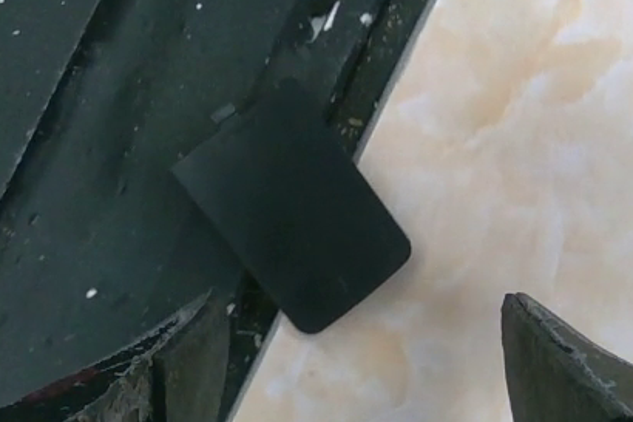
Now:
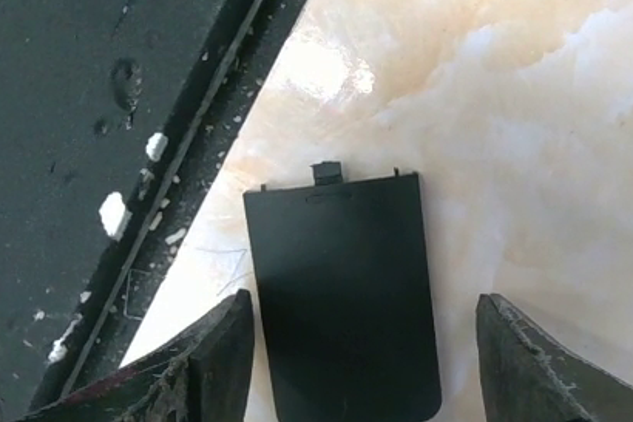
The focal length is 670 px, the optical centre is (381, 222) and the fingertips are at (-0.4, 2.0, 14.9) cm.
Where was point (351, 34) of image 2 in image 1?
[445, 80]
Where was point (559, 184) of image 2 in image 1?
[599, 189]
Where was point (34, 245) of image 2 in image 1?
[184, 266]
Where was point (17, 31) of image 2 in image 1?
[173, 79]
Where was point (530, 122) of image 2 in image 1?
[576, 143]
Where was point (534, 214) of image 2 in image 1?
[583, 212]
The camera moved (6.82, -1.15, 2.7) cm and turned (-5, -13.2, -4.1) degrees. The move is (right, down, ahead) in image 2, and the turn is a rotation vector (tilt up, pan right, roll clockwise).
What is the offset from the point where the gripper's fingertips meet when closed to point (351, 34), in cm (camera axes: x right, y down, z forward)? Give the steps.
In image 1: (445, 80)
Lens distortion: small
Without the rotation = (445, 80) rotated by (5, 13.2, 4.1) degrees = (624, 19)
Shift in x = 624 - 351 = 273 px
Pixels from centre = 624 - 381 = 243 px
Depth = (focal length * move right - pixels from centre * move ahead) / shift = (670 * 6.82 - 243 * 2.7) / 273 = (4569.4 - 656.1) / 273 = 3913.3 / 273 = 14.3 cm
Right of the camera = (x - centre x) * depth / focal length = (351 - 381) * 14.3 / 670 = -0.6 cm
Down from the camera = (y - centre y) * depth / focal length = (34 - 222) * 14.3 / 670 = -4.0 cm
From the fingertips = (right, down, depth) - fingertips = (-0.6, -4.0, 14.3) - (-0.4, 2.0, 14.9) = (-0.2, -6.0, -0.6) cm
Between the fingers? no
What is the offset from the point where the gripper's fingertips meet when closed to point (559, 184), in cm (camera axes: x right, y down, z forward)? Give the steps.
In image 1: (599, 189)
Lens distortion: small
Without the rotation = (599, 189) rotated by (5, 13.2, 4.1) degrees = (794, 146)
Shift in x = 794 - 559 = 235 px
Pixels from centre = 794 - 381 = 413 px
Depth = (focal length * move right - pixels from centre * move ahead) / shift = (670 * 6.82 - 413 * 2.7) / 235 = (4569.4 - 1115.1) / 235 = 3454.3 / 235 = 14.7 cm
Right of the camera = (x - centre x) * depth / focal length = (559 - 381) * 14.7 / 670 = 3.9 cm
Down from the camera = (y - centre y) * depth / focal length = (184 - 222) * 14.7 / 670 = -0.8 cm
From the fingertips = (right, down, depth) - fingertips = (3.9, -0.8, 14.7) - (-0.4, 2.0, 14.9) = (4.3, -2.8, -0.2) cm
Between the fingers? no
